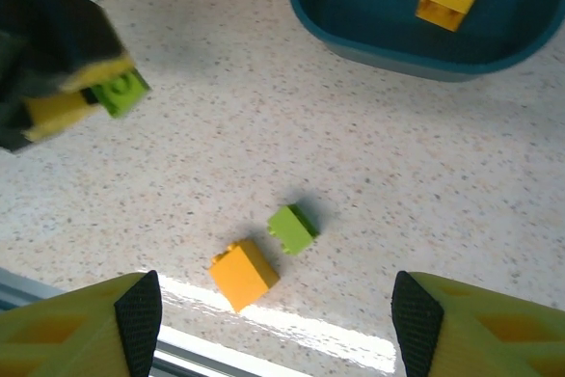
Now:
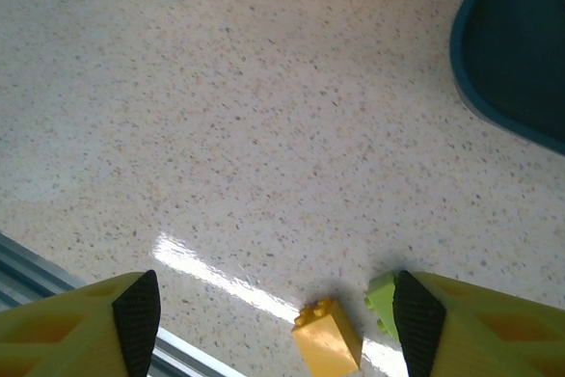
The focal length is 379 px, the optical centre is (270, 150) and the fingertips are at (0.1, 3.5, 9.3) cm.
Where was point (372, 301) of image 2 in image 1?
[273, 226]
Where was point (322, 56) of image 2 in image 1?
[212, 32]
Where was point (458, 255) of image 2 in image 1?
[346, 178]
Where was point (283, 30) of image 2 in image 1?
[178, 17]
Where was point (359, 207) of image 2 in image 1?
[259, 154]
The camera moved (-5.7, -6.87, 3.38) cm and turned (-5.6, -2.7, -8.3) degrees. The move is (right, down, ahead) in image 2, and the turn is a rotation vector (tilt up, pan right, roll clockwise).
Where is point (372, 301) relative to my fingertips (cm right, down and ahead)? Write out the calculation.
Match in image 1: (273, 226)
Lens distortion: small
With the camera's turn undone = (273, 226) rotated by (5.6, 2.7, 8.3) degrees = (282, 189)
Shift in y = 189 - 301 = -112 px
Pixels from centre = 189 - 150 = 39 px
Depth = (focal length · move down - pixels from centre · move ahead) / shift = (379 · (-6.87) - 39 · 3.38) / (-112) = (-2603.73 - 131.82) / (-112) = -2735.55 / (-112) = 24.4 cm
Right of the camera = (x - centre x) · depth / focal length = (372 - 270) · 24.4 / 379 = 6.6 cm
Down from the camera = (y - centre y) · depth / focal length = (301 - 150) · 24.4 / 379 = 9.7 cm
From the fingertips = (right, down, depth) - fingertips = (6.6, 9.7, 24.4) - (0.1, 3.5, 9.3) = (6.5, 6.2, 15.1) cm
Between the fingers? no
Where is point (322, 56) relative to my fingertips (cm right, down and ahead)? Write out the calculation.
Match in image 1: (212, 32)
Lens distortion: small
With the camera's turn undone = (212, 32) rotated by (5.6, 2.7, 8.3) degrees = (249, -15)
Shift in x = 249 - 322 = -73 px
Pixels from centre = 249 - 270 = -21 px
Depth = (focal length · move right - pixels from centre · move ahead) / shift = (379 · (-5.7) - (-21) · 3.38) / (-73) = (-2160.3 - (-70.98)) / (-73) = -2089.32 / (-73) = 28.6 cm
Right of the camera = (x - centre x) · depth / focal length = (322 - 270) · 28.6 / 379 = 3.9 cm
Down from the camera = (y - centre y) · depth / focal length = (56 - 150) · 28.6 / 379 = -7.1 cm
From the fingertips = (right, down, depth) - fingertips = (3.9, -7.1, 28.6) - (0.1, 3.5, 9.3) = (3.8, -10.6, 19.3) cm
Between the fingers? no
